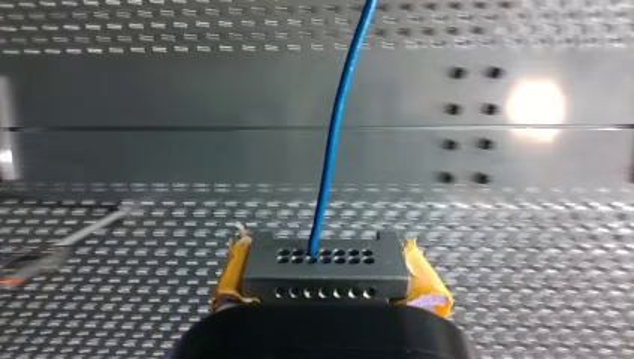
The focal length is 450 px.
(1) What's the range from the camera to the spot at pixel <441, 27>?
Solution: about 375 millimeters
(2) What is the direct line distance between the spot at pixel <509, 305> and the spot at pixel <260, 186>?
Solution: about 259 millimeters
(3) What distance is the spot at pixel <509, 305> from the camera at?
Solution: about 426 millimeters
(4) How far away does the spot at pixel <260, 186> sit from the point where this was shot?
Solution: about 418 millimeters
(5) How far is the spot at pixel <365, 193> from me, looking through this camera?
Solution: about 412 millimeters
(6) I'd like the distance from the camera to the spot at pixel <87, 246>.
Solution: about 446 millimeters
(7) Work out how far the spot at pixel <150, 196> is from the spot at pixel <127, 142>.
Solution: about 54 millimeters
